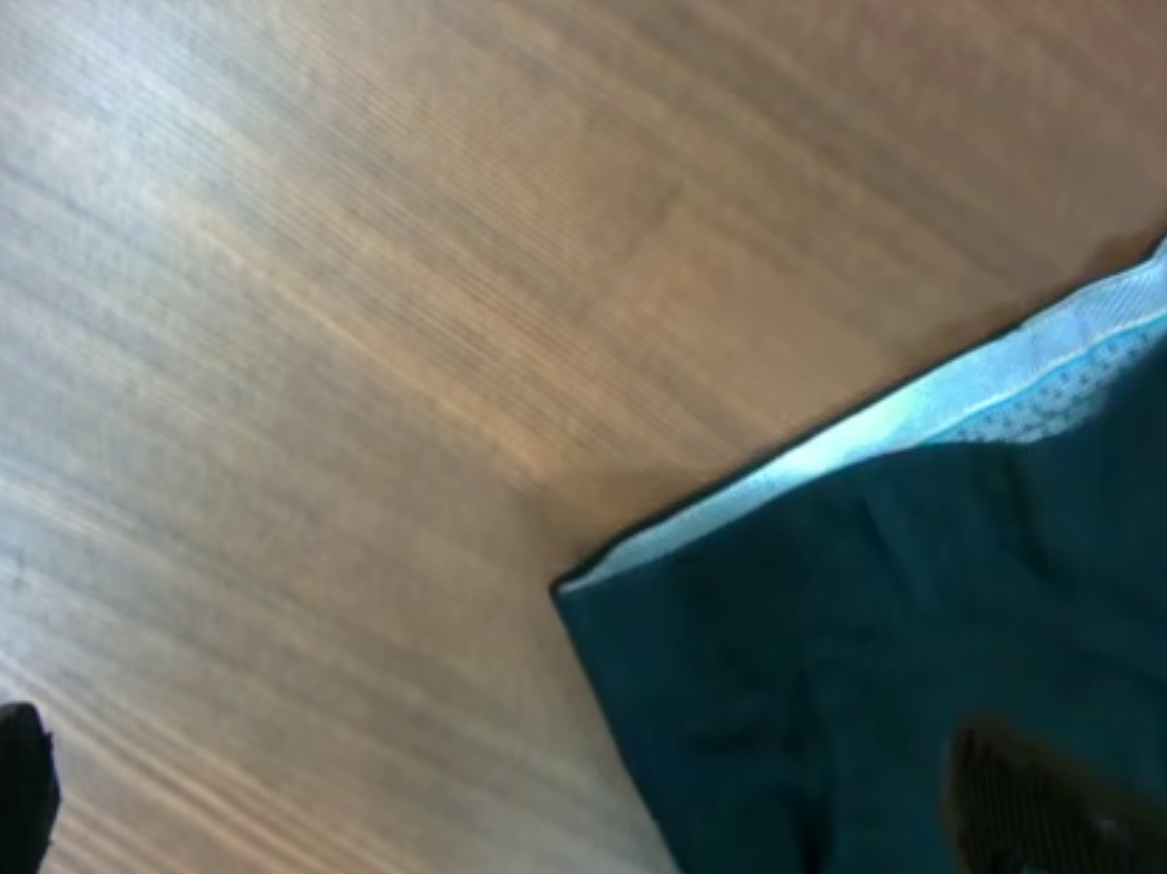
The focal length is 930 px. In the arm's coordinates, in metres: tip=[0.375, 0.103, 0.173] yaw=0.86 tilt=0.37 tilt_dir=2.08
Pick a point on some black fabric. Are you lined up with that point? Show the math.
Black fabric: at (1122, 583)
Spot straight below the gripper: (418, 471)
Error right in the image ≈ 0.242 m
Error up in the image ≈ -0.042 m
Image right, in the arm's axes = (cos(yaw), sin(yaw)) = (cos(0.86), sin(0.86)) = (0.652, 0.758)
Image up, in the arm's axes = (-sin(yaw), cos(yaw)) = (-0.758, 0.652)
Move = error right × image right + error up × image up = 0.242 × (0.652, 0.758) + (-0.042) × (-0.758, 0.652) = (0.190, 0.156) m
Goal = tip + move = (0.375, 0.103) + (0.190, 0.156) = (0.565, 0.259) m
Length of the move = √(0.190² + 0.156²) = 0.246 m
Lined up (within 0.02 m)? 0.246 ≥ 0.02, so no
